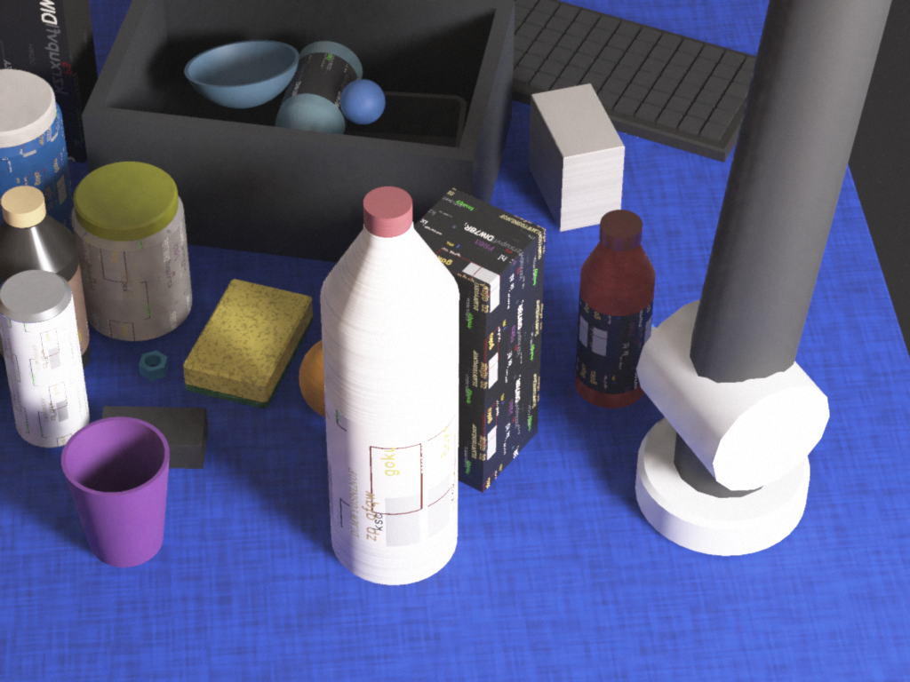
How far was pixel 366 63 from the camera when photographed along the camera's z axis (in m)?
2.060

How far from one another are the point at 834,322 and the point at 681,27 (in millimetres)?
379

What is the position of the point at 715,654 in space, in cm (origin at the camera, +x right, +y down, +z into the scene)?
(17.5, 21.1, 168.6)

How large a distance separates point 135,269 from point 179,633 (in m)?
0.292

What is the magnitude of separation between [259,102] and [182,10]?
0.139 metres

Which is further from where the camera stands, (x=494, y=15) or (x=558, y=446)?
(x=494, y=15)

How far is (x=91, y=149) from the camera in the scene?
75.71 inches

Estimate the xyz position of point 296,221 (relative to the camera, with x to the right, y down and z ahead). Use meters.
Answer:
(-0.122, -0.092, 1.938)

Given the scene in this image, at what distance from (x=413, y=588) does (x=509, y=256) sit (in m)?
0.242

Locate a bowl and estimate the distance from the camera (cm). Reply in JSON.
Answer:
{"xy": [243, 72], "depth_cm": 201.9}

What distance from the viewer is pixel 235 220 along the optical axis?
6.393ft

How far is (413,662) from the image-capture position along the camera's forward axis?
1680 millimetres

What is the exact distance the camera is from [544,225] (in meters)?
1.994

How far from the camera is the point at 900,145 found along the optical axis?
3213 millimetres

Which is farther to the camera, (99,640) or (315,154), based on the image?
(315,154)

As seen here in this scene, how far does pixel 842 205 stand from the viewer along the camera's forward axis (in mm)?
2012

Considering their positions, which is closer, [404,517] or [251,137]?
[404,517]

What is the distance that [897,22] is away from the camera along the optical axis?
3397 mm

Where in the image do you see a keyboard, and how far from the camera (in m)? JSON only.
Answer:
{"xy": [634, 75], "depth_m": 2.108}
